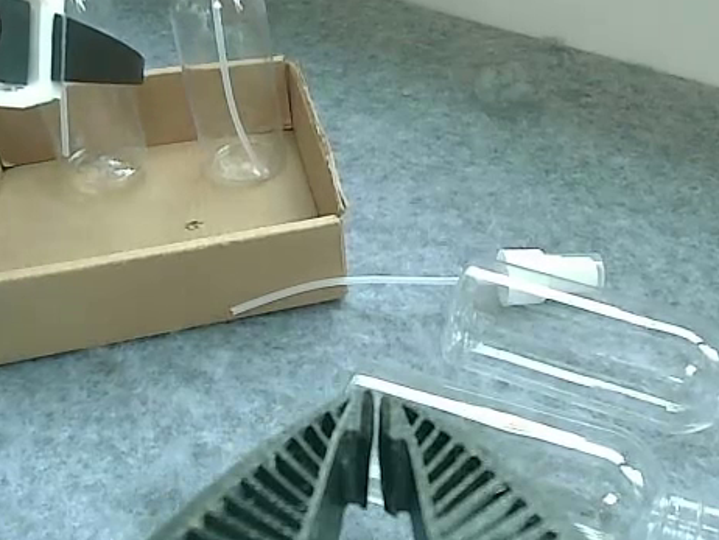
measured depth of pixel [481, 298]: 28 cm
measured depth of the box @ [145, 266]: 25 cm
measured depth of pixel [665, 49]: 42 cm
measured depth of pixel [27, 346]: 27 cm
measured depth of pixel [705, 504]: 21 cm
measured depth of pixel [21, 171]: 37 cm
pixel [120, 165] depth estimate: 35 cm
